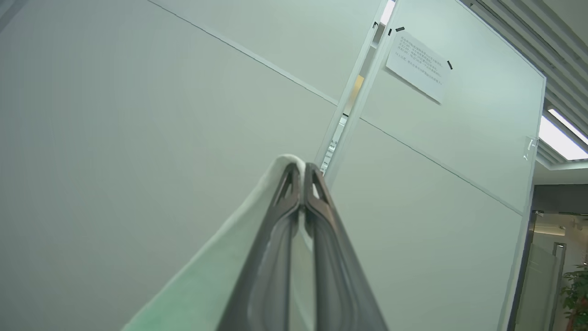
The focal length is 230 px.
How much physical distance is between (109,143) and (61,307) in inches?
17.71

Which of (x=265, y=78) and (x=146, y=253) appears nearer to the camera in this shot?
(x=146, y=253)

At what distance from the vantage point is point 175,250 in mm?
634

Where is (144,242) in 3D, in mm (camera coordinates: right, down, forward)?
(-420, 237, 616)

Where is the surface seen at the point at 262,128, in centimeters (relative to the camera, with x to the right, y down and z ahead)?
(-10.2, -9.6, 74.0)

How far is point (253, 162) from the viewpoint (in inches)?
28.34

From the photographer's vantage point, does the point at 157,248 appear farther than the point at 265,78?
No

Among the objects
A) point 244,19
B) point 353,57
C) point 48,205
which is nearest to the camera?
point 48,205

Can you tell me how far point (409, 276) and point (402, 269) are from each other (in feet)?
0.134

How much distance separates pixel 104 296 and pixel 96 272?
6.8 centimetres

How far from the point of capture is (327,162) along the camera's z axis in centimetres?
78.7

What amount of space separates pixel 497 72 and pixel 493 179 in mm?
508

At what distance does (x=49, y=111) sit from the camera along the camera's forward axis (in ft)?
1.926

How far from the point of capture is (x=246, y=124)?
2.385 ft

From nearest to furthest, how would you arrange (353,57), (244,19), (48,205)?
(48,205) < (244,19) < (353,57)

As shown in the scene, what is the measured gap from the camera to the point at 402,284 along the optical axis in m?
0.797

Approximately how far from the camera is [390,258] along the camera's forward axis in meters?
0.796

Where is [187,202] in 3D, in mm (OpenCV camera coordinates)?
(-313, 132, 658)

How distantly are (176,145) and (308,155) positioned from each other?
41.1 centimetres

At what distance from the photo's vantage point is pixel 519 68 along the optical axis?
107.1 centimetres

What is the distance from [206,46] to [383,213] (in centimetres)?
82.9

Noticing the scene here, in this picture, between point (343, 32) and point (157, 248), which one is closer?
point (157, 248)

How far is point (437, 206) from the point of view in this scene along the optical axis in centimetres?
87.6
